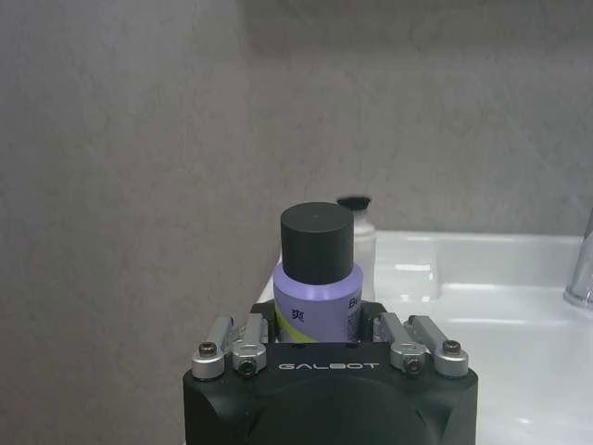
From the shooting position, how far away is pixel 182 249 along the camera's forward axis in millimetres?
585

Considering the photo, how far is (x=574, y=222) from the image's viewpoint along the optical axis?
1.651 ft

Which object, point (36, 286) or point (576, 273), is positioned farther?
point (36, 286)

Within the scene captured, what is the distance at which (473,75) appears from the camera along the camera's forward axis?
0.47 meters

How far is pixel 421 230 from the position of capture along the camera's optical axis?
529 mm

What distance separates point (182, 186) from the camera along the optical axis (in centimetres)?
55.9

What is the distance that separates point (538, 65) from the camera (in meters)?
0.46

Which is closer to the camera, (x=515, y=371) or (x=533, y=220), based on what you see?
(x=515, y=371)

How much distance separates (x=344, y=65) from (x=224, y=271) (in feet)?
1.15

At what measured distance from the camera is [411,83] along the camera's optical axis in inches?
19.02

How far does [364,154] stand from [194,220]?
27.7cm

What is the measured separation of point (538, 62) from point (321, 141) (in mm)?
291

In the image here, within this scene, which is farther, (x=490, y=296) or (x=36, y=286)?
(x=36, y=286)

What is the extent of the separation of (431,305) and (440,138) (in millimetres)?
223

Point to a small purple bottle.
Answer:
[317,301]

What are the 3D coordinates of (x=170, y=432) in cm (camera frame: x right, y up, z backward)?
(-24.7, -39.2, -69.2)

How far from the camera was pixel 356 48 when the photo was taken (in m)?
0.48

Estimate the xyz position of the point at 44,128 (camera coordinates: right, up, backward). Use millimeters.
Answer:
(-398, 154, -566)
